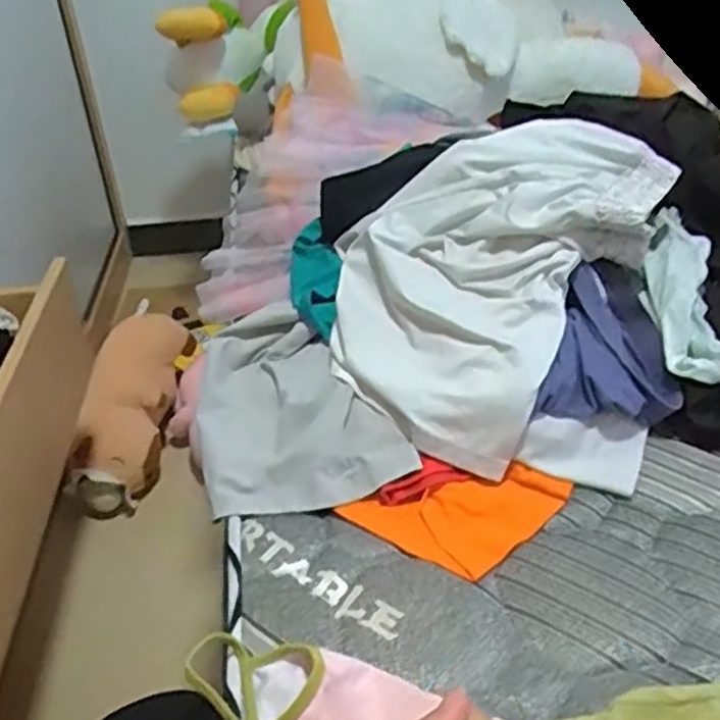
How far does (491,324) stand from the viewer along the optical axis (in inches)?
26.46

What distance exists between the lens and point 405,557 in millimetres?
590

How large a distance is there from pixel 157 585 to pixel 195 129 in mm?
872

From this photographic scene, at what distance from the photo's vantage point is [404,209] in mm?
780

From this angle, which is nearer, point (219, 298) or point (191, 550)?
point (219, 298)

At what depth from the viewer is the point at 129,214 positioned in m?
2.17

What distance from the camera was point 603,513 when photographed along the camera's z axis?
2.011 ft

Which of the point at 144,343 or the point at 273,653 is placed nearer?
the point at 273,653

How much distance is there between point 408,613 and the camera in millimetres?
543

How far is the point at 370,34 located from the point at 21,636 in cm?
105.5

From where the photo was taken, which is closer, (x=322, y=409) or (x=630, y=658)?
(x=630, y=658)

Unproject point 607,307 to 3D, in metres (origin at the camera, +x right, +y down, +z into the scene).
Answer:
(0.233, -0.049, 0.719)

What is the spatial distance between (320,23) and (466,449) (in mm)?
741

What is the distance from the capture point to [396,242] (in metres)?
0.74

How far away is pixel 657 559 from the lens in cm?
57.3

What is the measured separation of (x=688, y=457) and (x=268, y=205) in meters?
0.66

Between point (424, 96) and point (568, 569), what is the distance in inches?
31.93

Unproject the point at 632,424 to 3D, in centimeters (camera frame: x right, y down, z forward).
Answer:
(24.3, 5.8, 68.0)

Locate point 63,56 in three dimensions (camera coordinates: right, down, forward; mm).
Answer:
(-696, -713, 1794)

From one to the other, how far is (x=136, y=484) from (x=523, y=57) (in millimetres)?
960

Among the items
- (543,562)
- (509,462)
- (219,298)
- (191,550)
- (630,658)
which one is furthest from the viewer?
(191,550)

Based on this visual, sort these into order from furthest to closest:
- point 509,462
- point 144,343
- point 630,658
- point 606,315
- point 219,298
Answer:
point 144,343 → point 219,298 → point 606,315 → point 509,462 → point 630,658

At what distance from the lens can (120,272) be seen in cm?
207.0
